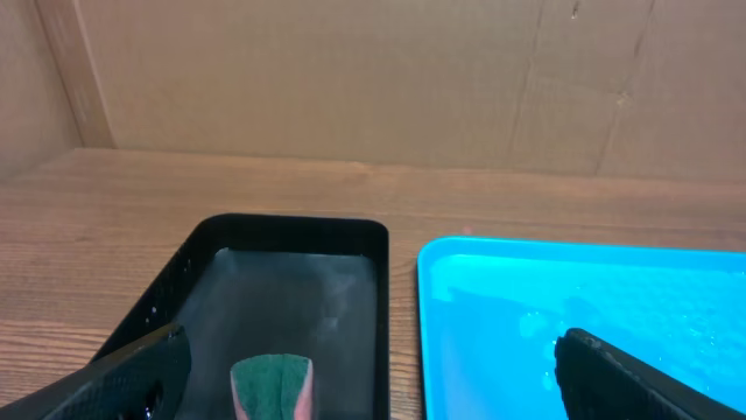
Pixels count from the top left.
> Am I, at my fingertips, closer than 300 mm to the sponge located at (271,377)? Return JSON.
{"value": true}
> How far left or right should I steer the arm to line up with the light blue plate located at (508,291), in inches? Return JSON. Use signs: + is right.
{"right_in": 5.0}
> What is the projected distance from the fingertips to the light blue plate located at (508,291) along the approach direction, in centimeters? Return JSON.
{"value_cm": 21.9}
